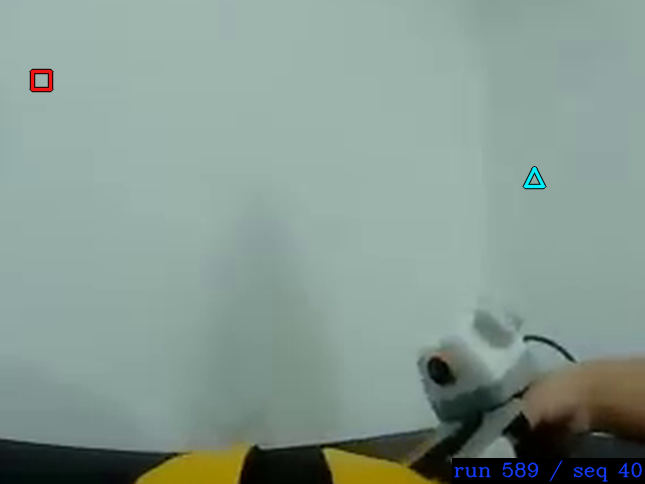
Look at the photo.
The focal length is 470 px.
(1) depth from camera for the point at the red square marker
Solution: Around 37.1 cm.
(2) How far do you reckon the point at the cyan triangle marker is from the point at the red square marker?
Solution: Around 89.5 cm.
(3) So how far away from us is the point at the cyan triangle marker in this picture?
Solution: Around 91.4 cm.
